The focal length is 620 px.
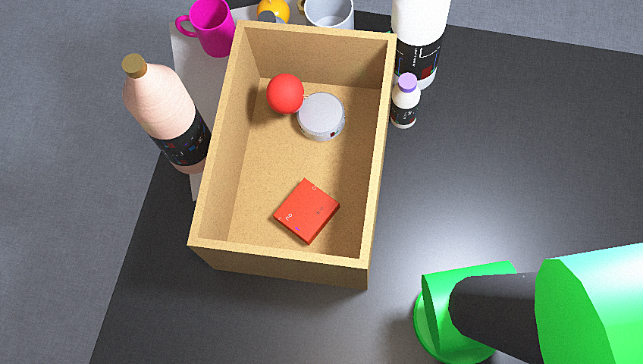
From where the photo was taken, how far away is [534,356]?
1.500 ft

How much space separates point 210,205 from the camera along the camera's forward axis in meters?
0.936

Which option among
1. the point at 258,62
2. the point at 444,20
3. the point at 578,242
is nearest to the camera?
the point at 444,20

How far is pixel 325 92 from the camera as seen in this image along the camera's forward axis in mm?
1142

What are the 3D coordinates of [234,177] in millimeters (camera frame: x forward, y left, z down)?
(1060, 148, -7)

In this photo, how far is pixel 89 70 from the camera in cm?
209.5

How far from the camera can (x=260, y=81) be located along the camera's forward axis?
1.159 meters

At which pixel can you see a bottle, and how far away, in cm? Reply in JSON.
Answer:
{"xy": [405, 101], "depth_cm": 102.0}

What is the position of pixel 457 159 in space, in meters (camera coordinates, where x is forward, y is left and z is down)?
(1.086, -0.239, -0.039)

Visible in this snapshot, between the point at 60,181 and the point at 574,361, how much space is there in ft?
6.268

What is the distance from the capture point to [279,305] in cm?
102.2

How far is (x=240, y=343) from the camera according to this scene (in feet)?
3.301

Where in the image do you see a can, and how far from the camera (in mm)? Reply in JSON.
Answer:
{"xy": [321, 117], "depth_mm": 1087}

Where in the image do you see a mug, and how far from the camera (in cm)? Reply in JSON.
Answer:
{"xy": [210, 19], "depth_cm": 118.1}

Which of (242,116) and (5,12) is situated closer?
(242,116)

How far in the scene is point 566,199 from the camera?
1049mm

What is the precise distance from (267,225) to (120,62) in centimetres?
128.3

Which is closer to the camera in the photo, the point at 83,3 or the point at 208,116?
the point at 208,116

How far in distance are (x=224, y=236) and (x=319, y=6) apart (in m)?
0.464

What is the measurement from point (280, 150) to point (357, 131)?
0.143 m
